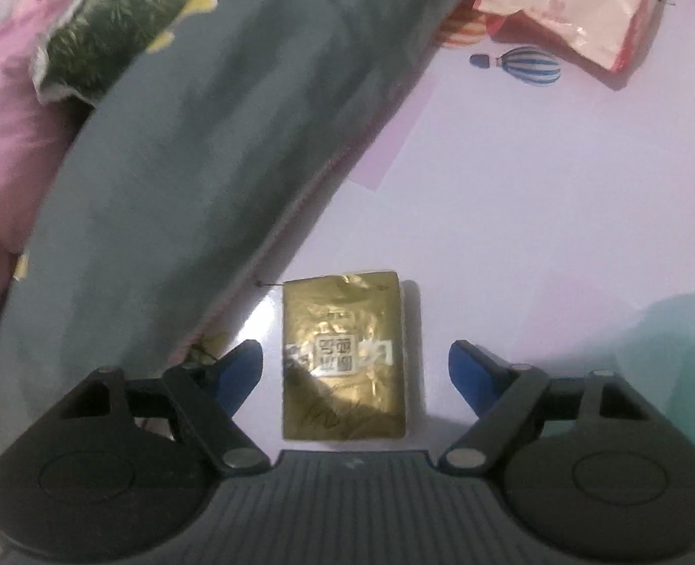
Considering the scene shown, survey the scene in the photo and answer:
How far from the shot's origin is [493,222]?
0.178 m

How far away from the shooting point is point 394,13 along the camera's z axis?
187mm

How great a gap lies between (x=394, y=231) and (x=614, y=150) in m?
0.137

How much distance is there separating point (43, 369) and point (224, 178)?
0.514ft

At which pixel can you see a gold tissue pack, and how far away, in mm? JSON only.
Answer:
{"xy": [344, 359], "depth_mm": 156}

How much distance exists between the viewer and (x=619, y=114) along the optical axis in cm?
16.8

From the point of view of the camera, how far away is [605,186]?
6.39 inches

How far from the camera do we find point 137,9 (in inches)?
9.26

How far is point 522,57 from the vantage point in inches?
7.78

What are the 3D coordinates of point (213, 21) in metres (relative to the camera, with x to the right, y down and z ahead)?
(-0.078, -0.148, 0.168)

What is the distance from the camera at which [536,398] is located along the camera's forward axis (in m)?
0.068

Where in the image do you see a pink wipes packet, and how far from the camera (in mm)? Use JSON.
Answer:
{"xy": [572, 9], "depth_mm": 153}

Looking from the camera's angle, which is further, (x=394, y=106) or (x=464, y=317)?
(x=394, y=106)

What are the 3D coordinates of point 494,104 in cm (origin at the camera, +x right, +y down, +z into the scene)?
(8.8, -10.5, 19.5)

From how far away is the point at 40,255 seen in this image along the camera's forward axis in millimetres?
173

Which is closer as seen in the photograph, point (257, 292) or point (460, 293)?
point (460, 293)

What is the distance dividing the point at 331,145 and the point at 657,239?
0.605ft

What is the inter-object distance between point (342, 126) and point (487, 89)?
9.5cm
